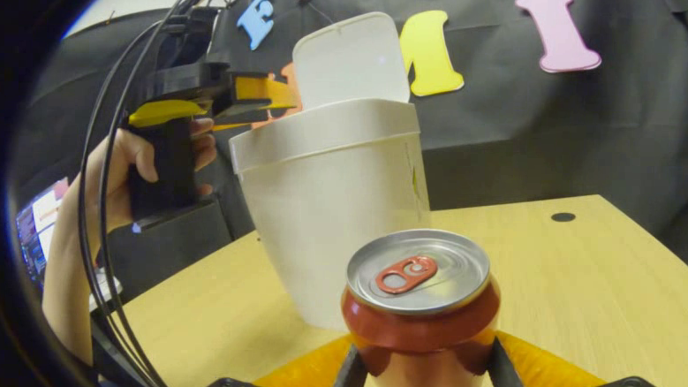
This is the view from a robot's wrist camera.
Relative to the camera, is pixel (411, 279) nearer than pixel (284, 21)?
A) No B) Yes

B)

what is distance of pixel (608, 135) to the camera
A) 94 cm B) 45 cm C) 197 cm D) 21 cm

B)

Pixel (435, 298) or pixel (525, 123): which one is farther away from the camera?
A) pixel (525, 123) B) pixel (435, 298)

A)

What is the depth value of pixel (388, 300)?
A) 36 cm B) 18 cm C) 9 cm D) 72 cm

C)

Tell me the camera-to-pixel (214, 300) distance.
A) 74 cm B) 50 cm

B)

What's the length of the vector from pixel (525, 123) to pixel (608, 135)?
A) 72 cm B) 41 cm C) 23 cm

C)

